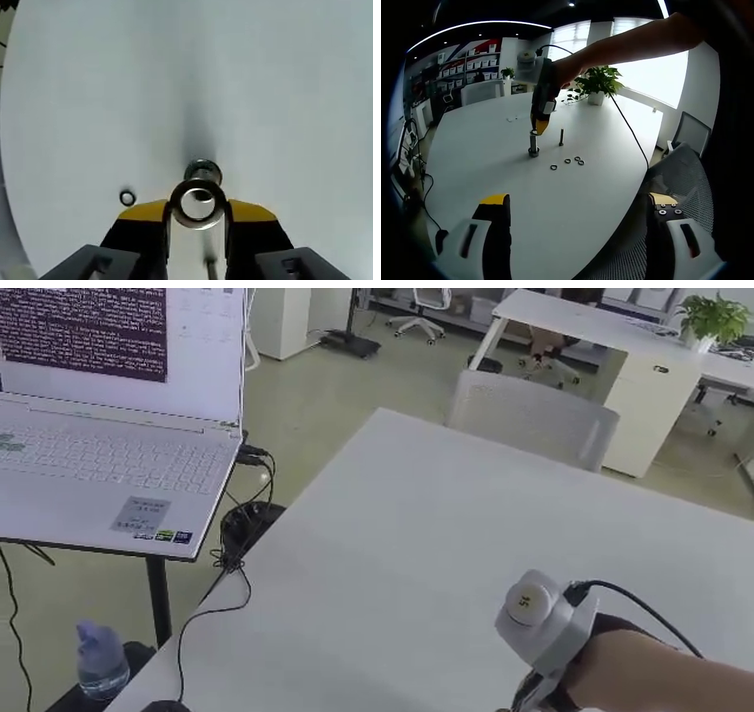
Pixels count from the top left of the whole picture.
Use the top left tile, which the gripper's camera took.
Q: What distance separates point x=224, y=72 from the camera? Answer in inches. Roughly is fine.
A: It's 8 in away.
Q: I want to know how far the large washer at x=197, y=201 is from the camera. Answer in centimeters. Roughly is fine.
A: The large washer at x=197, y=201 sits about 20 cm away.
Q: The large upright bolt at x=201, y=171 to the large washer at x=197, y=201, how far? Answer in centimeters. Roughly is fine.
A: Close to 4 cm.
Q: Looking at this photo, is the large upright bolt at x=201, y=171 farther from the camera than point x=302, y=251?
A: yes
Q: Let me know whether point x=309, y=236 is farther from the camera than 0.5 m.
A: no
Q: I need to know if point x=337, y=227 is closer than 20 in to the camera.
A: yes
